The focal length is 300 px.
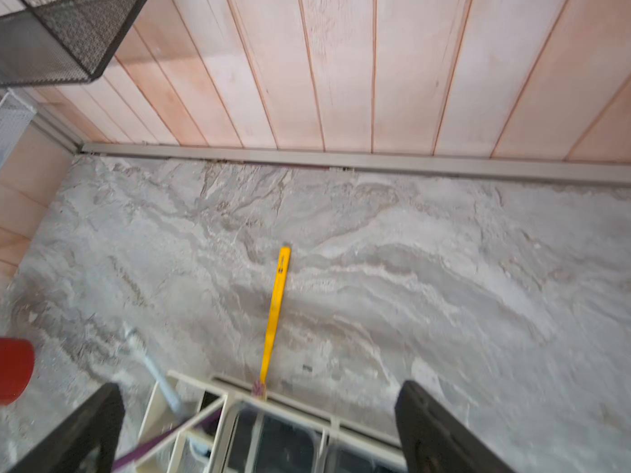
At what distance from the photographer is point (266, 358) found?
34.5 centimetres

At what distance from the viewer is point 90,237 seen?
0.481 meters

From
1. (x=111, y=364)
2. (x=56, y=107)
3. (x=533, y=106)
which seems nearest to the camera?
(x=533, y=106)

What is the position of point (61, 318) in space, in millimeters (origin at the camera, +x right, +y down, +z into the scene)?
(-413, 125, 431)

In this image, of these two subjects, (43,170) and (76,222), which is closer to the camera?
(76,222)

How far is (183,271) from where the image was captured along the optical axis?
1.393 feet

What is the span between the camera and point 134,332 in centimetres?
40.0

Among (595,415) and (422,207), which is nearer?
(595,415)

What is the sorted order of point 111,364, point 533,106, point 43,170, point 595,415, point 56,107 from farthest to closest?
point 43,170 > point 56,107 > point 111,364 > point 533,106 > point 595,415

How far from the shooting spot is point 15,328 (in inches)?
17.33

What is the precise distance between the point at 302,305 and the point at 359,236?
4.24 inches

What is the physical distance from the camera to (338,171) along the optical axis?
0.441 metres

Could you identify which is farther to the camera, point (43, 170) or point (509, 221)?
point (43, 170)

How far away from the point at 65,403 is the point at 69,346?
0.074 meters

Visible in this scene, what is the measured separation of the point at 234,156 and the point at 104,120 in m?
0.273

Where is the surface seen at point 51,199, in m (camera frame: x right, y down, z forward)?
(-0.568, -0.074, 0.561)

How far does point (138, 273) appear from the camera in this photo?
0.436 meters

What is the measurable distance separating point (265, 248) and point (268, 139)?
164 millimetres

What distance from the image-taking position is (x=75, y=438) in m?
0.064

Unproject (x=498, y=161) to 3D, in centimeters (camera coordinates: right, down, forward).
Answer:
(21.6, -8.6, 41.3)

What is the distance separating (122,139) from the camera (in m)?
0.544

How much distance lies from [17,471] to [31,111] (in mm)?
597

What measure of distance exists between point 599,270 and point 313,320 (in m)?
0.282
